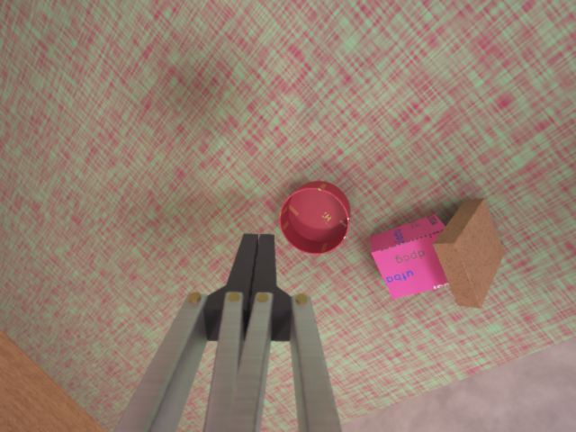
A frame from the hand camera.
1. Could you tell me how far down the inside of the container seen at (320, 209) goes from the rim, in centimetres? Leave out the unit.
2.8
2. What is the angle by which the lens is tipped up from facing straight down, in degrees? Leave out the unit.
24
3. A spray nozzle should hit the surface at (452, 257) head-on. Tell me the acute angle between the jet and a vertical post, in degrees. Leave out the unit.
33
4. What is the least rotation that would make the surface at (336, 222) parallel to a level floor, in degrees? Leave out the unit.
0
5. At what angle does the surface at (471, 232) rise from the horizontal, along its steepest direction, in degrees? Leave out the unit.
57
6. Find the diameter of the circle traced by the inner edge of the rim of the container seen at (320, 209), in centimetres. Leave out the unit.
6.1
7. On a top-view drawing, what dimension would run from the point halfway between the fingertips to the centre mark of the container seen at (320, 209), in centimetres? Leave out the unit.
2.2
